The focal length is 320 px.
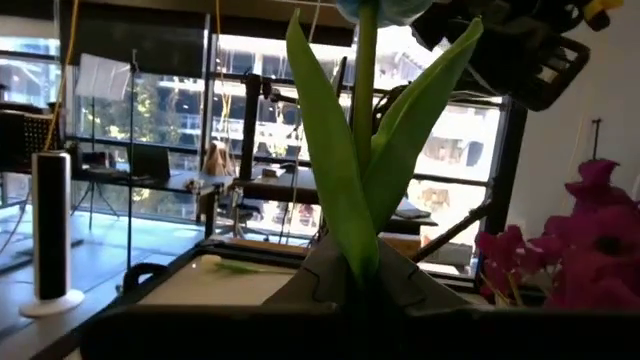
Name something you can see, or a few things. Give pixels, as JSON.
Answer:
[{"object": "bud", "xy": [385, 8]}]

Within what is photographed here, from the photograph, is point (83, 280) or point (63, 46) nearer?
point (83, 280)

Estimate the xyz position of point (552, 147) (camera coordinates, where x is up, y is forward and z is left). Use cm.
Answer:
(34.9, 310.6, -222.3)

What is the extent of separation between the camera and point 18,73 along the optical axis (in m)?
2.997

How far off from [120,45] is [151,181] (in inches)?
64.38

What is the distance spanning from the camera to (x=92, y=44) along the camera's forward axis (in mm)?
2992

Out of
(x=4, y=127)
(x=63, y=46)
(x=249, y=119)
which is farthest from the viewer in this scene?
(x=63, y=46)

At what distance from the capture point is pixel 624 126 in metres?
2.874

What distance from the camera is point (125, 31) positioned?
9.726 ft

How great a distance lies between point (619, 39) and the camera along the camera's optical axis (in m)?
2.771

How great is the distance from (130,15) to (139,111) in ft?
2.837

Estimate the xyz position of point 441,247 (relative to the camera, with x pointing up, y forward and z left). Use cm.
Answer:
(-16.2, 81.5, -29.9)

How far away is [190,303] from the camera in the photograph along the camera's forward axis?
24.30 inches

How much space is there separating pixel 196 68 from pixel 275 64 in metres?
0.737

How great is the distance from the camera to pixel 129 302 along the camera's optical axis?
58.3cm

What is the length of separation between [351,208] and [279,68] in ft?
10.472

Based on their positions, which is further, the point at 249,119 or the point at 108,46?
the point at 108,46

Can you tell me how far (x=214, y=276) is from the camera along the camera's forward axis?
735 mm
